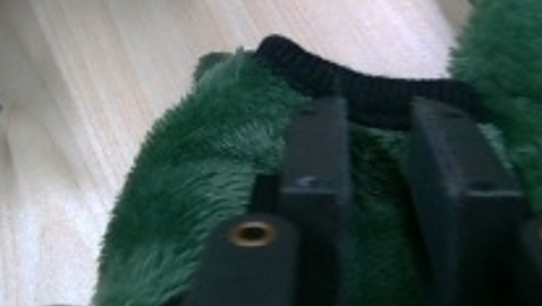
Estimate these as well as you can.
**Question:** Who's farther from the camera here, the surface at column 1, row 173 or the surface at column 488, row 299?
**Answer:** The surface at column 1, row 173.

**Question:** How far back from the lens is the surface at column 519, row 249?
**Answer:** 64 mm.

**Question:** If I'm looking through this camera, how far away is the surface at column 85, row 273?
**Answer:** 156 mm.

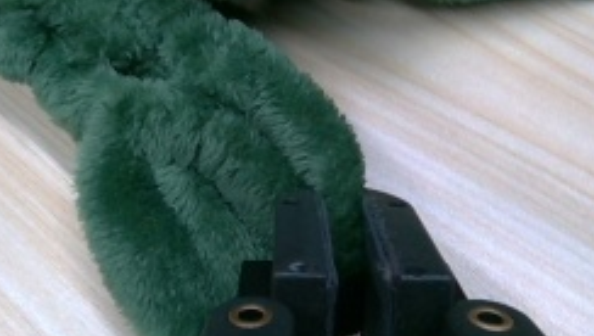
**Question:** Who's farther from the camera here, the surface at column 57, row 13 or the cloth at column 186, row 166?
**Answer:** The surface at column 57, row 13.

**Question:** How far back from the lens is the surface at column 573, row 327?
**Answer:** 127 mm.

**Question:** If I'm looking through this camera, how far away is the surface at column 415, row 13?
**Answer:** 174 mm.

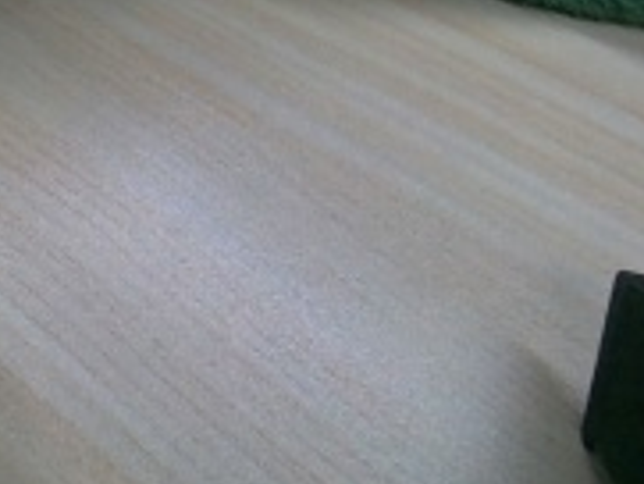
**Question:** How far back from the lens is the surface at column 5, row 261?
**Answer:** 103 mm.

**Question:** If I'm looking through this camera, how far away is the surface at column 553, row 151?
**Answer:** 129 mm.

